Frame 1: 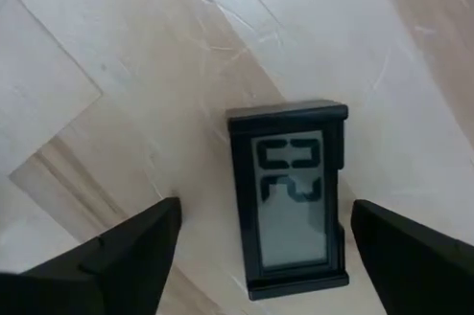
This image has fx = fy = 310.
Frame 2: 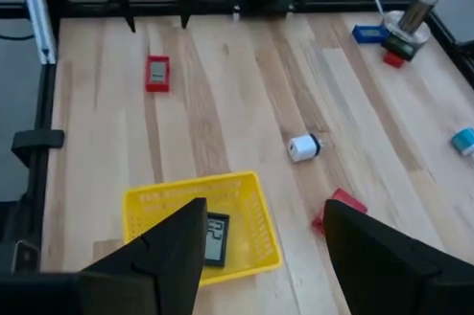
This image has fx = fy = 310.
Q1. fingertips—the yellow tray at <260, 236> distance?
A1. 25.4 centimeters

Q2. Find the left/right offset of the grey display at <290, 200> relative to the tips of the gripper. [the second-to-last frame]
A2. Right: 0.6 centimeters

